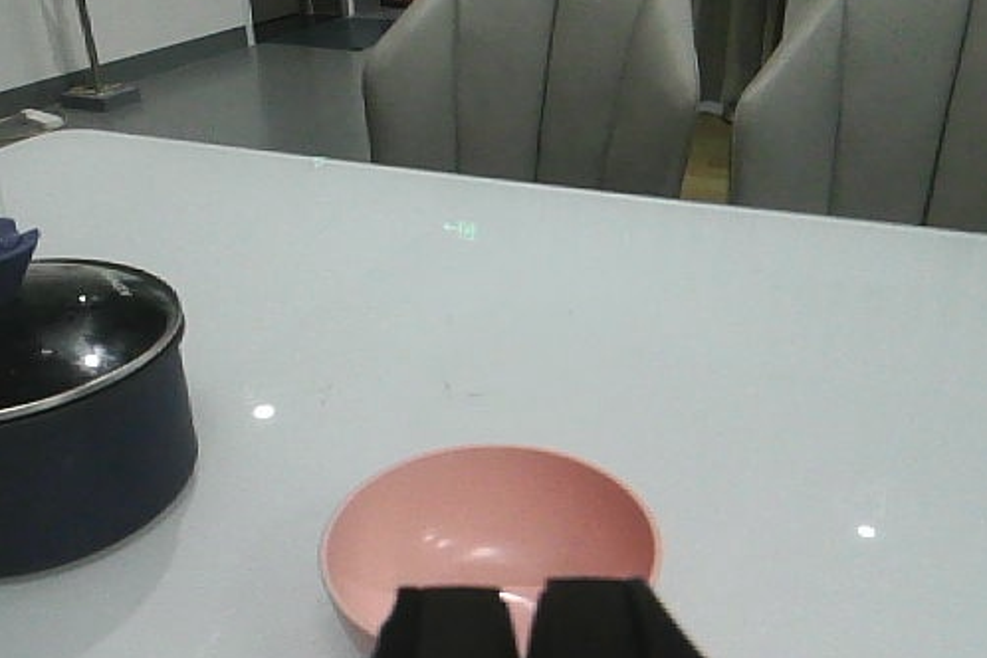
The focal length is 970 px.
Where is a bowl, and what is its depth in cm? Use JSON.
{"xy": [490, 534], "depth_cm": 44.1}
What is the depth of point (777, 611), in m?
0.43
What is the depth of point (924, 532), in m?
0.48
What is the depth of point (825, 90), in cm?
117.5
